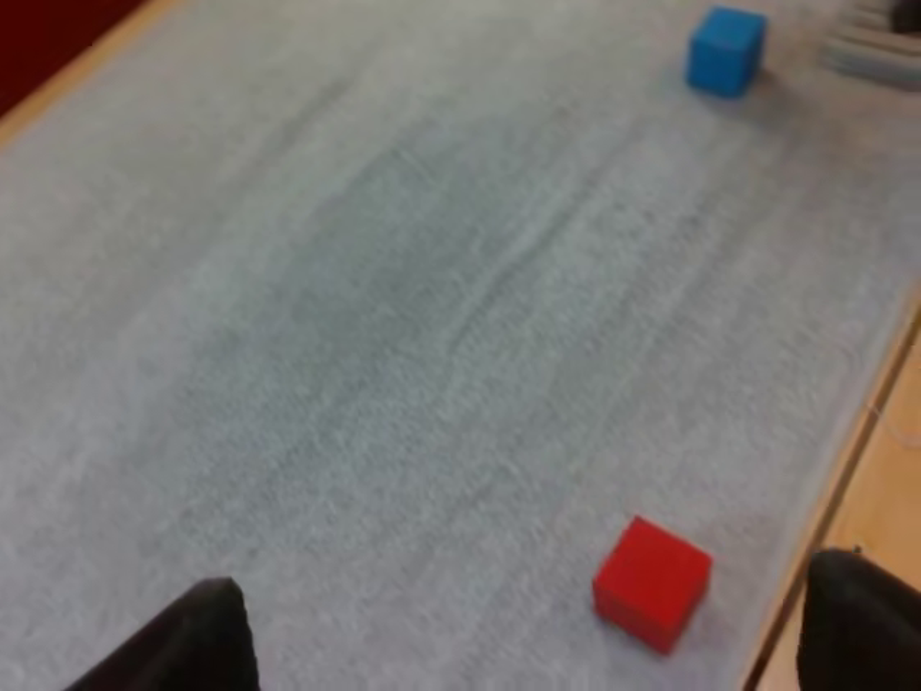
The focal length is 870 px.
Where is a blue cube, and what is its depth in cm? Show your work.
Position in the image: (724, 52)
Edges: (688, 43), (758, 60)
Size in the image = sqrt((758 - 688)^2 + (60 - 43)^2) = 72 px
Actual size: about 5.0 cm
Distance = focal length * actual size / size in the image = 870 * 5.0 / 72 = 60.4 cm
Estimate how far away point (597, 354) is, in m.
0.502
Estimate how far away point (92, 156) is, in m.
0.680
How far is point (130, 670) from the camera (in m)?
0.077
